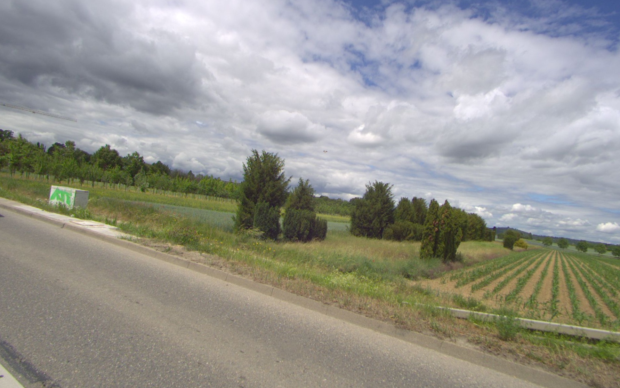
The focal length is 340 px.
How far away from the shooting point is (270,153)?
2152cm

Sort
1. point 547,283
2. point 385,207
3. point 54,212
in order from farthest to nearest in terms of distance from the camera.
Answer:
1. point 385,207
2. point 547,283
3. point 54,212

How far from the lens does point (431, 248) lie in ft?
70.2

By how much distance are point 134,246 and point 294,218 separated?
13.7 meters

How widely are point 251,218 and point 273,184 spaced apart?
2398 millimetres

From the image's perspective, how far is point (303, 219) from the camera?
20804 millimetres

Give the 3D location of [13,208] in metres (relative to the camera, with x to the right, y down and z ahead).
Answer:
(-9.33, 0.43, 11.06)

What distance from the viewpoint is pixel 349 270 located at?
520 inches

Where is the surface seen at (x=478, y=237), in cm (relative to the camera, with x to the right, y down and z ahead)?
(3463, 863, 6932)

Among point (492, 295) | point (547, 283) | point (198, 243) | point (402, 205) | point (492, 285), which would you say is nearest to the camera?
point (198, 243)

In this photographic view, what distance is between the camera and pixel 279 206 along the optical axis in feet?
71.9

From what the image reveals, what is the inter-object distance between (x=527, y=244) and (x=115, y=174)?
85.2 meters

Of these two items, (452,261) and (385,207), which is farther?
(385,207)

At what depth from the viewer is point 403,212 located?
39654 millimetres

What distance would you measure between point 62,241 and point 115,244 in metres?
1.01

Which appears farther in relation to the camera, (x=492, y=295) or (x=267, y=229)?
(x=267, y=229)

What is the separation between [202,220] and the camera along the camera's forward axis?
21973 mm

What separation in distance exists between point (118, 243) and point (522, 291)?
55.0 feet

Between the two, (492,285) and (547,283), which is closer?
(492,285)

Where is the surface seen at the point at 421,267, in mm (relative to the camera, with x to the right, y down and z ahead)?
(6021, 3809, 18213)

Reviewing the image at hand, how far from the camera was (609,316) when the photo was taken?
13773 millimetres

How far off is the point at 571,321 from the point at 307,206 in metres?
16.3

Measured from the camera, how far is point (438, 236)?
71.4ft
